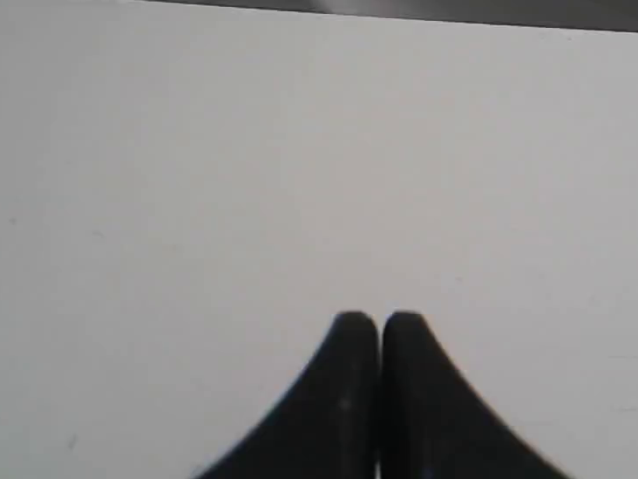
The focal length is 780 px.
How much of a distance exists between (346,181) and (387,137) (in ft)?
0.21

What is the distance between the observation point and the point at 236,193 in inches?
17.87

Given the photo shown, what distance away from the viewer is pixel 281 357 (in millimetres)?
356

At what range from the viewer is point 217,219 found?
43.3 centimetres

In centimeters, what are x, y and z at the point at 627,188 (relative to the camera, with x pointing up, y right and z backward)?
(3.3, 20.0, -49.2)

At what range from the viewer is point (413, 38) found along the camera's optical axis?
0.66 meters

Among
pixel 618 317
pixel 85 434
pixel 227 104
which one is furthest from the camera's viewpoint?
pixel 227 104

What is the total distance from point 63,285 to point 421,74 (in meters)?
0.33

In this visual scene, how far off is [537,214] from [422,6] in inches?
20.31

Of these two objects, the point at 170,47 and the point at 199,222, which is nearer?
the point at 199,222

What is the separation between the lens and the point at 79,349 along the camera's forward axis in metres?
0.35

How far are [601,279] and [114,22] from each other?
42.6 centimetres

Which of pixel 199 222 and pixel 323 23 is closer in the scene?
pixel 199 222

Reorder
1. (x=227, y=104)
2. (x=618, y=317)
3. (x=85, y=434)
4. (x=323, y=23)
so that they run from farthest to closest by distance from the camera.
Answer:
(x=323, y=23), (x=227, y=104), (x=618, y=317), (x=85, y=434)

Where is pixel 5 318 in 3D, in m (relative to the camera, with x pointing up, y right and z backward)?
(-0.035, -0.140, -0.364)

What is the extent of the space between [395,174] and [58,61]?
0.26 metres

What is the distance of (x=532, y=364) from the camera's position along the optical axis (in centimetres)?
36.3

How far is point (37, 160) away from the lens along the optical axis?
46.4 centimetres

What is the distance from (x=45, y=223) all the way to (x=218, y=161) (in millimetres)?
108

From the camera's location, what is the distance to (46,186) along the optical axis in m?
0.45

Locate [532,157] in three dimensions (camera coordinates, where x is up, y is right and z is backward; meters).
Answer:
(0.055, 0.143, -0.514)

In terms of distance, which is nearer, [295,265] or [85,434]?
[85,434]

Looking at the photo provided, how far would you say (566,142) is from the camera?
0.54m
